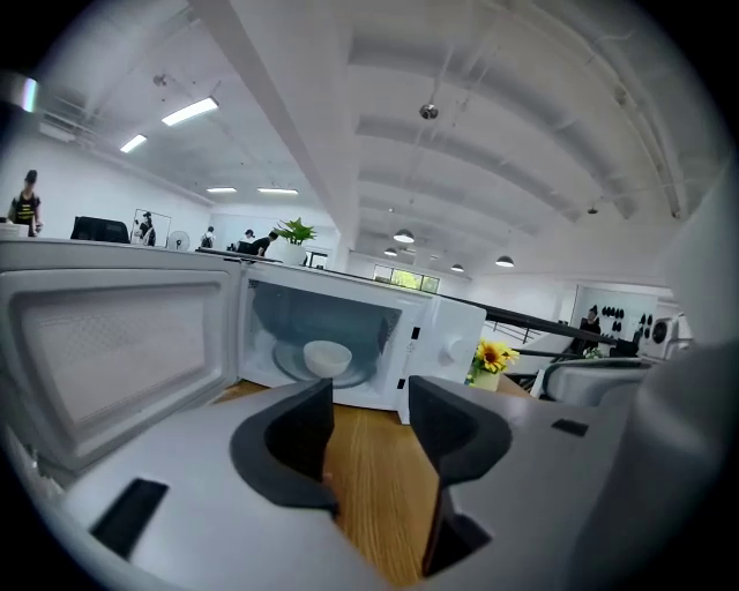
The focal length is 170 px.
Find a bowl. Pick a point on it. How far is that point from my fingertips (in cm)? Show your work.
Where the fingertips would meet: pixel (382, 377), depth ≈ 11.0 cm
Bowl: pixel (327, 358), depth ≈ 34.4 cm
Ahead = object depth - fingertip depth = 34.4 - 11.0 = 23.4 cm
Right of the fingertips ≈ -9.7 cm
Down from the fingertips ≈ 7.3 cm
Distance = sqrt(ahead^2 + right^2 + down^2) = sqrt(23.4^2 + (-9.7)^2 + 7.3^2) = 26.4 cm
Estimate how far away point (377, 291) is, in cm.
28.7
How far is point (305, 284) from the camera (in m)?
0.281
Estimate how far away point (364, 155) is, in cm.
311.7
